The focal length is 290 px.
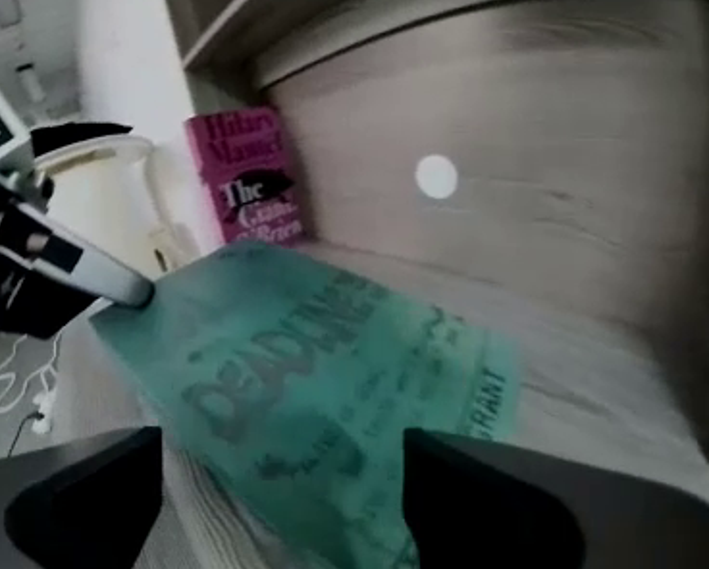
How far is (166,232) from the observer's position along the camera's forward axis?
103.7 cm

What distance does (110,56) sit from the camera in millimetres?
975

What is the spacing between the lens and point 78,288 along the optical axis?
0.427 feet

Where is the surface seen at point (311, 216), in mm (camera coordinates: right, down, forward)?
(-76, -124, 524)

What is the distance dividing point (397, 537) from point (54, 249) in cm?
22.5

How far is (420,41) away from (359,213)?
0.792 ft

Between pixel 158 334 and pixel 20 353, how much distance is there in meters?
1.866

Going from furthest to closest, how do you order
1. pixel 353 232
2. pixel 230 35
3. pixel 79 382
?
pixel 353 232 > pixel 230 35 > pixel 79 382

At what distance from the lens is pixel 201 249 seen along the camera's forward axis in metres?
1.082

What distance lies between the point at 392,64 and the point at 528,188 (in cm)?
19.8

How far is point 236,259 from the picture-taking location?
0.220 metres

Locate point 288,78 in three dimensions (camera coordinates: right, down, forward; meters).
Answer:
(-0.088, -0.326, 0.398)

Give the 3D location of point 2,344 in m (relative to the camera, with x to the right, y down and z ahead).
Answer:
(-2.148, 0.379, 0.963)

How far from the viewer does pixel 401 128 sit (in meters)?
0.336

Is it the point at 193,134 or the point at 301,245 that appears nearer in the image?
the point at 193,134

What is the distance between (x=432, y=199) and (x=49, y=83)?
15.931ft

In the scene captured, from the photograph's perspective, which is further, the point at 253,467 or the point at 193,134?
the point at 193,134

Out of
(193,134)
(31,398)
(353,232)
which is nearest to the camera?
(193,134)

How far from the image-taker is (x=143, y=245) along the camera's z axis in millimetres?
759

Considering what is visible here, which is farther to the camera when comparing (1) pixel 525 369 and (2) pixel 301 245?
(2) pixel 301 245

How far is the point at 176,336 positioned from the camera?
147 millimetres

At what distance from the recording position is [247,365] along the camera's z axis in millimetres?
138

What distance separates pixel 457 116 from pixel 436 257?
0.556 ft
